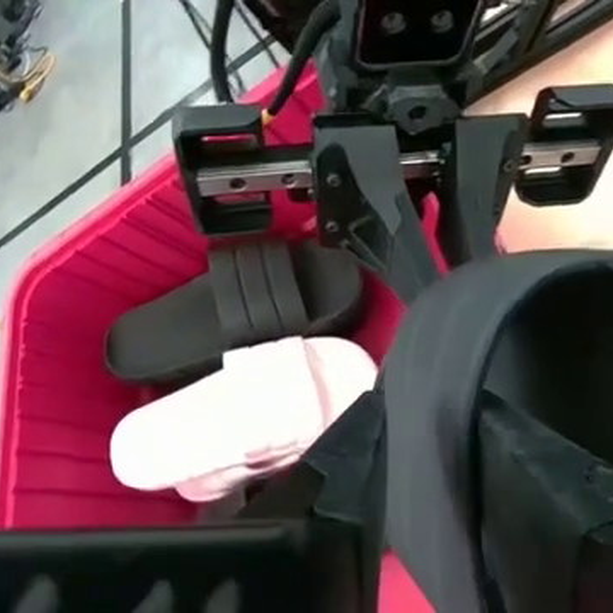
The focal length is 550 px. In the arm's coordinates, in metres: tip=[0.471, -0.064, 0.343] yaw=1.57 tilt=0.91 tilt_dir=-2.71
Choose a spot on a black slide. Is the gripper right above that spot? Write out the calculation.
Black slide: at (278, 290)
Going straight down, the gripper lands at: (426, 408)
Gap right in the image ≈ -0.243 m
Gap up in the image ≈ 0.202 m
Image right, in the arm's axes = (cos(yaw), sin(yaw)) = (cos(1.57), sin(1.57)) = (0.001, 1.000)
Image up, in the arm's axes = (-sin(yaw), cos(yaw)) = (-1.000, 0.001)
Move = gap right · image right + gap up · image up = -0.243 · (0.001, 1.000) + 0.202 · (-1.000, 0.001) = (-0.202, -0.243) m
Goal = tip + move = (0.471, -0.064) + (-0.202, -0.243) = (0.269, -0.307) m
Distance to move = √((-0.202)² + (-0.243)²) = 0.316 m
Lined up (within 0.02 m)? 0.316 ≥ 0.02, so no
